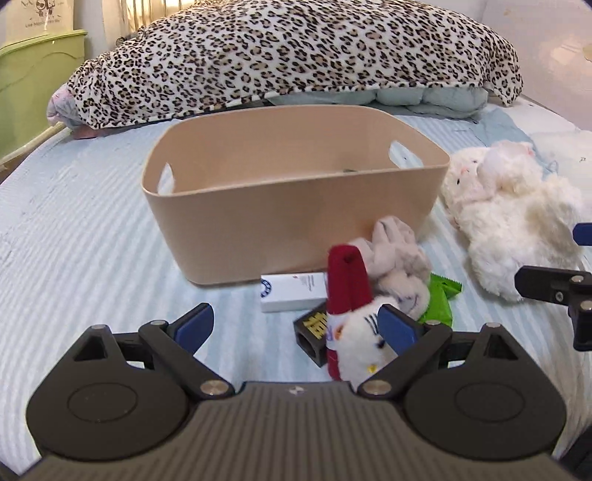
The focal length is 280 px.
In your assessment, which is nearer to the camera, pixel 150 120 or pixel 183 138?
pixel 183 138

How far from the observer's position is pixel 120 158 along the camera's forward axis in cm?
50.7

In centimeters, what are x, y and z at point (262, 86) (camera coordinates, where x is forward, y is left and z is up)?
(61.8, 9.0, 39.1)

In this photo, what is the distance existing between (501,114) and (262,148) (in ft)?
2.471

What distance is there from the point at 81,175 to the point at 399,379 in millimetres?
672

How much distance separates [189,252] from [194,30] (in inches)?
27.83

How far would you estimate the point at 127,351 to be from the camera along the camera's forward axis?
8.2 cm

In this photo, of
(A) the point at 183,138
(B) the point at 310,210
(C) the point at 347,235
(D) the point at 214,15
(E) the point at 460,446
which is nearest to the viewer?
(E) the point at 460,446

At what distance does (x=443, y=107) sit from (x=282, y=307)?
0.795m

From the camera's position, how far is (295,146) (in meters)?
0.382

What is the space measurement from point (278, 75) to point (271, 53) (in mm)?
63

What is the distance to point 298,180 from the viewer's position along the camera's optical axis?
190mm

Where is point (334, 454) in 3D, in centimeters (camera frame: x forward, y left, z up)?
(4.0, -0.7, -4.0)

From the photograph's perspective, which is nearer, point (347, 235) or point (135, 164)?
point (347, 235)

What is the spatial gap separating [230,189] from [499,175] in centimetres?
28.7

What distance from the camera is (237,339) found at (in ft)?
0.735

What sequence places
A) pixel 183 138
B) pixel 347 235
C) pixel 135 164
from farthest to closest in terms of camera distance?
pixel 135 164 → pixel 183 138 → pixel 347 235

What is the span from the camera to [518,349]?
65 mm

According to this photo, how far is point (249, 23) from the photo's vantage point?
52.4 centimetres

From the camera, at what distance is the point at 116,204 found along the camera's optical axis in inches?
14.52

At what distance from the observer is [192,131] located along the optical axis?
324 millimetres

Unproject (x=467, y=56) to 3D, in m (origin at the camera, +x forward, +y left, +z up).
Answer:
(0.527, -0.472, 0.511)

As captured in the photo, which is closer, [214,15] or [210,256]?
[210,256]
